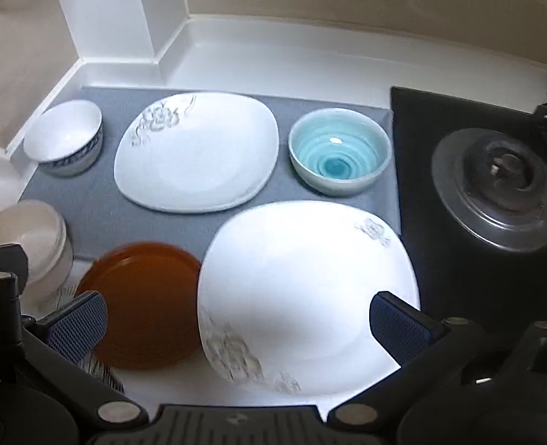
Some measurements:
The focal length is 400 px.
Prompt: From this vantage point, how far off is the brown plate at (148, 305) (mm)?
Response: 394 mm

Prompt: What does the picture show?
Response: A robot gripper is held over a kitchen counter with plates and bowls, partly on a grey mat, beside a black stove.

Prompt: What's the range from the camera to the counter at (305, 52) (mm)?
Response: 660 mm

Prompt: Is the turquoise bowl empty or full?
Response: The turquoise bowl looks empty.

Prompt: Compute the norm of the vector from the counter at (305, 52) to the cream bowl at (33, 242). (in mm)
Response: 529 mm

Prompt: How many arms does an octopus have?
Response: An octopus has eight arms.

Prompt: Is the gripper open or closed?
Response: The gripper is open, with its two fingers spread wide apart.

